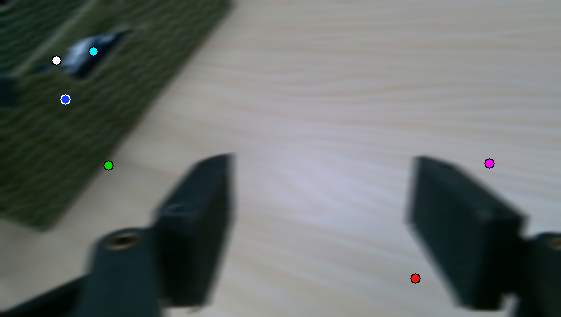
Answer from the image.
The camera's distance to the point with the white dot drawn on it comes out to 32.2 cm.
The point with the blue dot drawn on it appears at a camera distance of 33.6 cm.
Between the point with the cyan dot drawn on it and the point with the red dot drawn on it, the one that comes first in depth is the point with the red dot drawn on it.
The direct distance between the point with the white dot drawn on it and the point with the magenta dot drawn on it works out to 39.0 cm.
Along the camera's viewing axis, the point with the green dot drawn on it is 37.7 cm out.
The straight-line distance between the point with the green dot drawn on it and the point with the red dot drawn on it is 33.9 cm.
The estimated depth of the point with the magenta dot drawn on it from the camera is 21.1 cm.
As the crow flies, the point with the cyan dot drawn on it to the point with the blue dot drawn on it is 6.6 cm.
